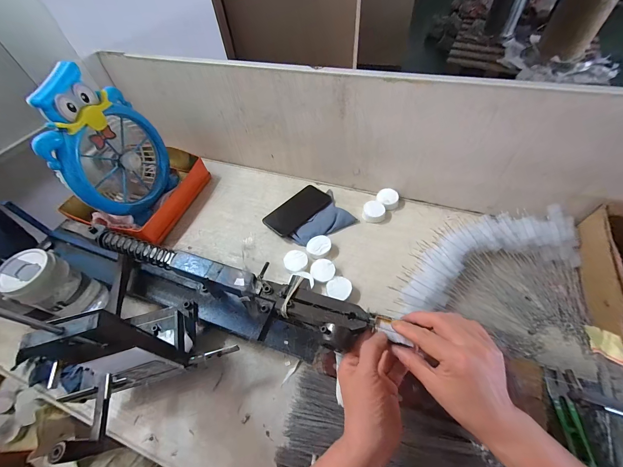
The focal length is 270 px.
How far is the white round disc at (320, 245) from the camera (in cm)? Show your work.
Opposite edges: (305, 247), (331, 247)
Real span parallel to the image plane ≈ 5.4 cm
Apparent span = 331 − 305 = 26 px
Depth = focal length × real span / apparent span = 270 × 5.4 / 26 = 56.1 cm
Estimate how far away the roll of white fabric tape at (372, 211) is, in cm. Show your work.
Opposite edges: (362, 211), (386, 211)
Real span parallel to the image plane ≈ 5.4 cm
Apparent span = 386 − 362 = 24 px
Depth = focal length × real span / apparent span = 270 × 5.4 / 24 = 60.8 cm
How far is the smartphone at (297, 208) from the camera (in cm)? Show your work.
Opposite edges: (272, 231), (321, 190)
Real span parallel to the image plane ≈ 14.8 cm
Apparent span = √((321 − 272)² + (231 − 190)²) = 64 px
Depth = focal length × real span / apparent span = 270 × 14.8 / 64 = 62.4 cm
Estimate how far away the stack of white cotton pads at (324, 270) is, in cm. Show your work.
Opposite edges: (309, 270), (335, 270)
Real span parallel to the image plane ≈ 5.2 cm
Apparent span = 335 − 309 = 26 px
Depth = focal length × real span / apparent span = 270 × 5.2 / 26 = 54.0 cm
